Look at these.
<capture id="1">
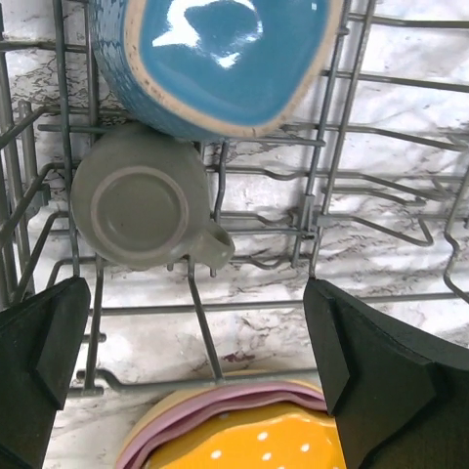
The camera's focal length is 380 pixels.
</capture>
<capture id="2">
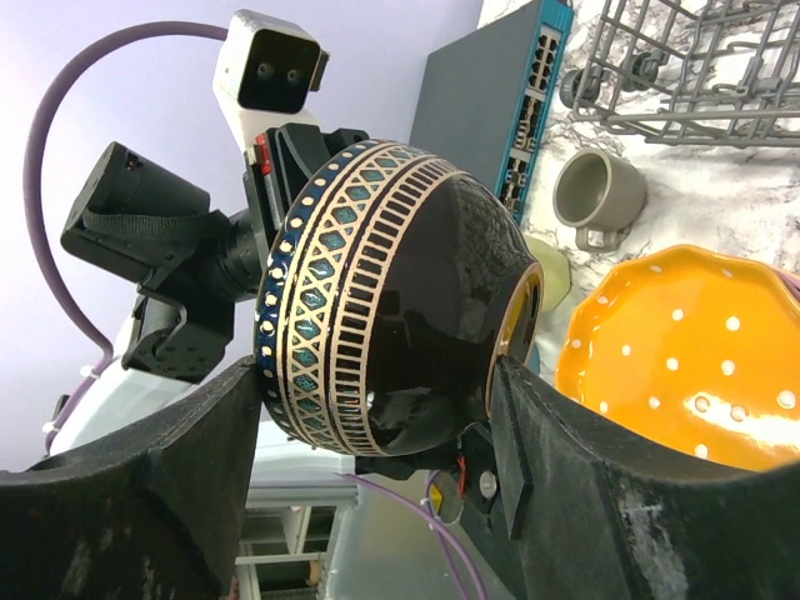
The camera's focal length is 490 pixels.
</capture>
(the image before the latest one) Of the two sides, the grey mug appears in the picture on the left.
